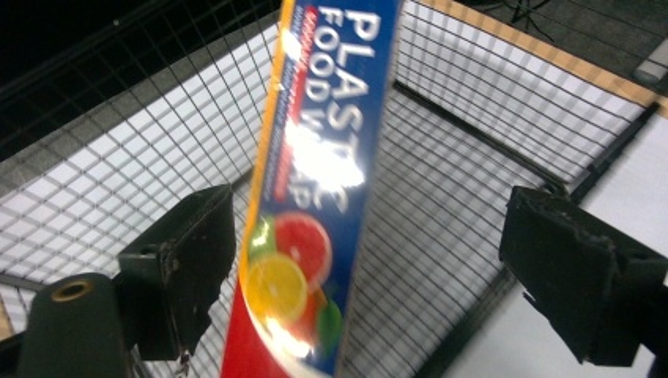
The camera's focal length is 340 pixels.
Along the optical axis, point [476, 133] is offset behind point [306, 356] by 15 cm.
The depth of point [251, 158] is 31 cm.
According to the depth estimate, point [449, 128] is 30 cm from the camera.
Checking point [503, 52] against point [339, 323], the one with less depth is point [339, 323].
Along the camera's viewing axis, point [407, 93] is 33 cm out.
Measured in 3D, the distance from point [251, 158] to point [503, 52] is 26 cm.
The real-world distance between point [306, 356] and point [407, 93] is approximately 26 cm.
